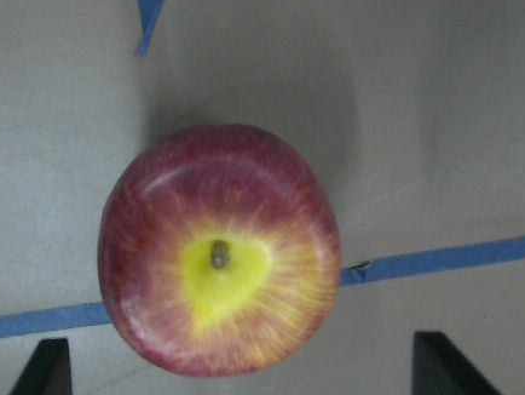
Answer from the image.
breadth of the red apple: 0.068m
